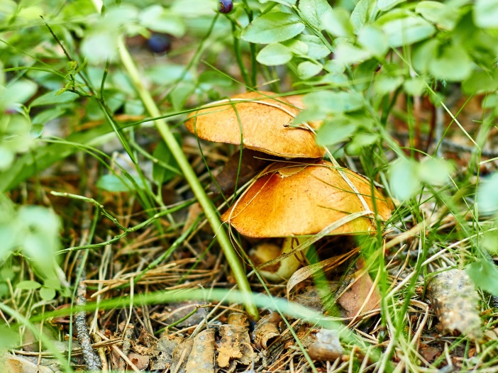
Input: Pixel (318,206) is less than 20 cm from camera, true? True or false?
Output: false
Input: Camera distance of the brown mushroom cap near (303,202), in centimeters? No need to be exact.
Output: 25 cm.
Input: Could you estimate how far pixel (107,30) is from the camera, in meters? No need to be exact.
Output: Close to 0.21 m.
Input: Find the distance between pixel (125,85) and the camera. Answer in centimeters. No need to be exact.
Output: Roughly 36 cm.
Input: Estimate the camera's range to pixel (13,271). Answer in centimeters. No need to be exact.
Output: 30 cm, roughly.
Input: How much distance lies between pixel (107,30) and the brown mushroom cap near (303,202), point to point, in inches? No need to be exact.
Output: Around 4 in.
